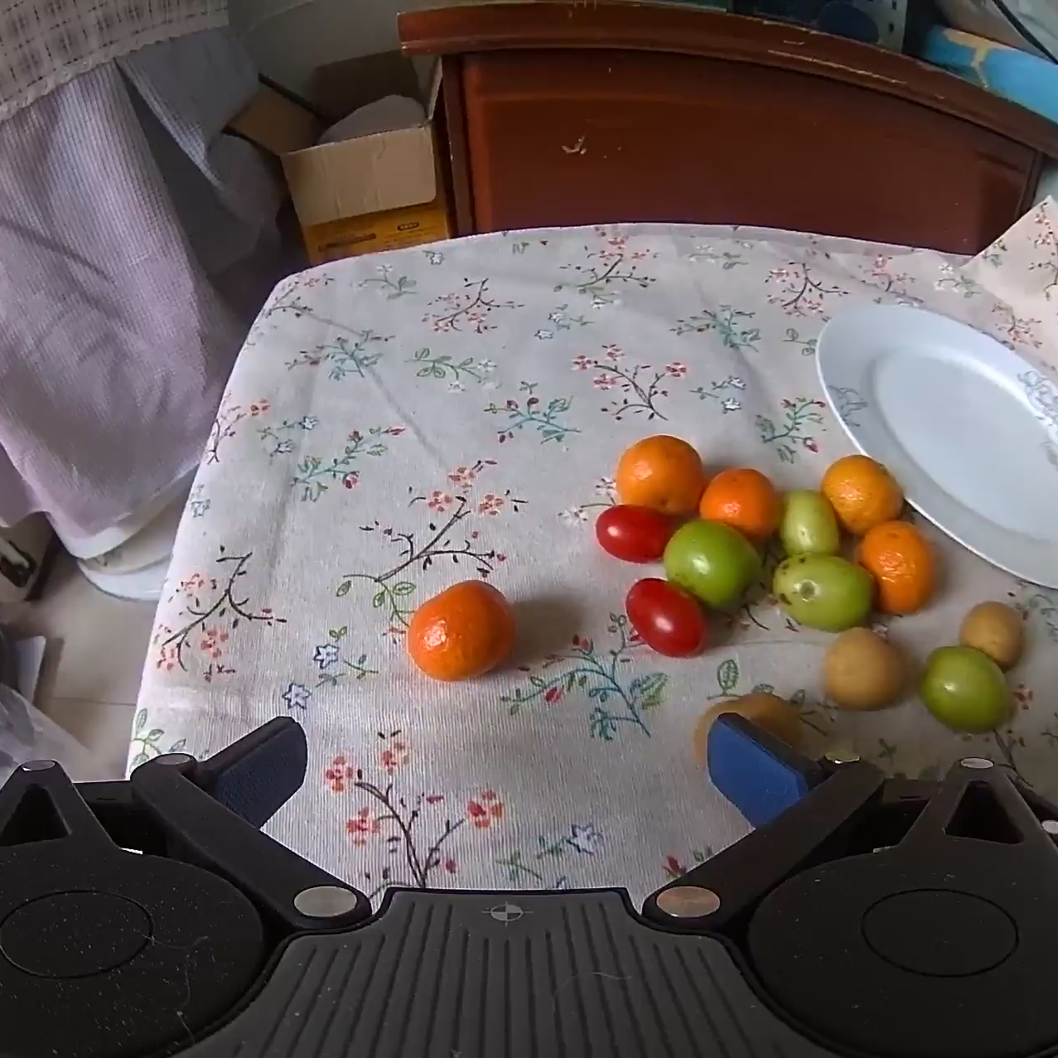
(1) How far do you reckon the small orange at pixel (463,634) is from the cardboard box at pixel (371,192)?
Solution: around 42.7 cm
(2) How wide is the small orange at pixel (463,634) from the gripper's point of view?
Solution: around 3.4 cm
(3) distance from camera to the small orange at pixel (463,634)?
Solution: around 17.8 cm
